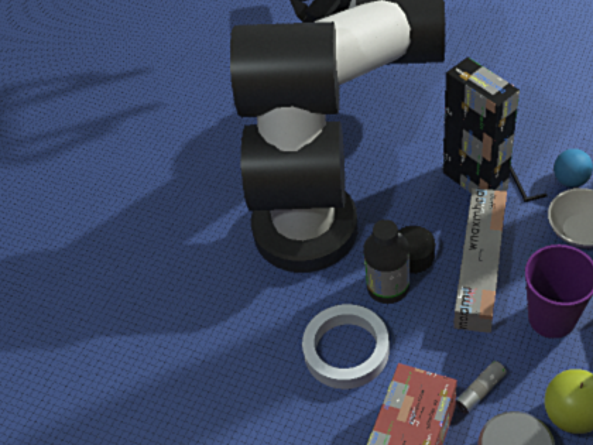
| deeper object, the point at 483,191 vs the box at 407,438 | The point at 483,191 |
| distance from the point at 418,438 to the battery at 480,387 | 0.123 meters |
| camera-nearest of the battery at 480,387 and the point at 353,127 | The battery at 480,387 |
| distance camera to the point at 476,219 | 1.159 meters |
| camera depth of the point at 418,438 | 0.952 meters |
